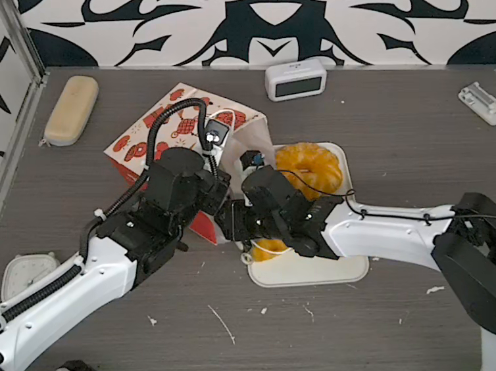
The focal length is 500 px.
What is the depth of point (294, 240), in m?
0.689
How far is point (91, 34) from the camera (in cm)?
119.8
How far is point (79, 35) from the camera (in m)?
1.196
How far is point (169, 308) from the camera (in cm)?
86.7
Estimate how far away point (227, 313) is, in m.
0.861
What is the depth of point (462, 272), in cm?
49.3
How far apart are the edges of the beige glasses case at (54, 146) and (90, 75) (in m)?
0.190
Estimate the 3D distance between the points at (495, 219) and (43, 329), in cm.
46.5
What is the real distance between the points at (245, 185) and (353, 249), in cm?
17.8
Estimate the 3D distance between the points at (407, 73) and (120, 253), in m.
0.916
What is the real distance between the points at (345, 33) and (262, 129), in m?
0.456
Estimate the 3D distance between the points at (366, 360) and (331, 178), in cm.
32.8
